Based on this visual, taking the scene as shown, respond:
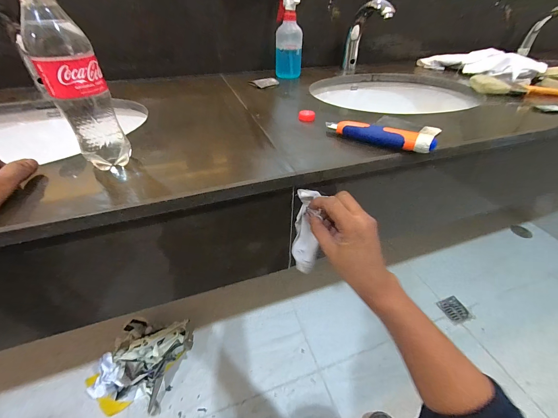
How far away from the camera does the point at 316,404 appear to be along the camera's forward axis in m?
0.802

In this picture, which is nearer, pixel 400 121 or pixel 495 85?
pixel 400 121

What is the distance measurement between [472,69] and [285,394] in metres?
1.152

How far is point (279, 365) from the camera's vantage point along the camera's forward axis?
895 mm

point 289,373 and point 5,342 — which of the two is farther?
point 289,373

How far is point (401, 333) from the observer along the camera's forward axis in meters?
0.317

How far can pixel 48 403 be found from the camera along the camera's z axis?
0.799 metres

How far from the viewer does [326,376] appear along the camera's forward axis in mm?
869

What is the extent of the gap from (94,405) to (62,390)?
0.139 m

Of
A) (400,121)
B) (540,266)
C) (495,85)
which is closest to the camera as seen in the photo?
(400,121)

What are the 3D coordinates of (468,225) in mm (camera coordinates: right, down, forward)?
(1284, 113, 1723)

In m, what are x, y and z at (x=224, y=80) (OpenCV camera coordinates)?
(-0.143, -0.333, 0.659)

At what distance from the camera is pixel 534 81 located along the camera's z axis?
0.680 meters

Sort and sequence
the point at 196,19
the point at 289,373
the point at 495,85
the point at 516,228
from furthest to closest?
the point at 516,228 → the point at 289,373 → the point at 196,19 → the point at 495,85

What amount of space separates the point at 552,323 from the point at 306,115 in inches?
55.67

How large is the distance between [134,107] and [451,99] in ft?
2.625

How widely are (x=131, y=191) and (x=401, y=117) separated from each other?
1.522 feet

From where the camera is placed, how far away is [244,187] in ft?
1.018

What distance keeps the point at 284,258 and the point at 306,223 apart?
0.093 meters

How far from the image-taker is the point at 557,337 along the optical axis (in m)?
1.032

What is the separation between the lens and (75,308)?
0.372 meters

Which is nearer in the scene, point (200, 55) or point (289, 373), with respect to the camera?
point (200, 55)

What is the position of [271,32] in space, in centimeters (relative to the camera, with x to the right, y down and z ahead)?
(-2.0, -49.5, 70.9)
